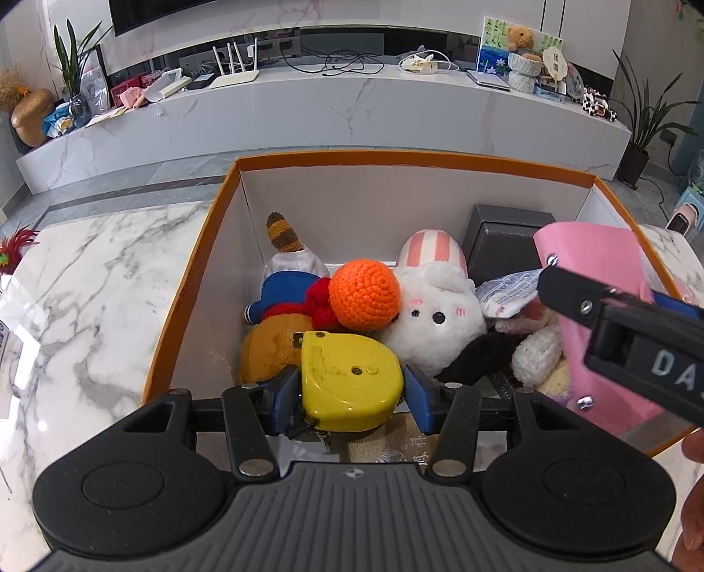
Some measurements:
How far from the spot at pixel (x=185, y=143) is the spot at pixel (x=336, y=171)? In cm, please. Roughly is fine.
133
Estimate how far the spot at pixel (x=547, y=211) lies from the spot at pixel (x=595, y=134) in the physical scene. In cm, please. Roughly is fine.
138
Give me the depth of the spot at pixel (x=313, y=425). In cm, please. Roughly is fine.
12
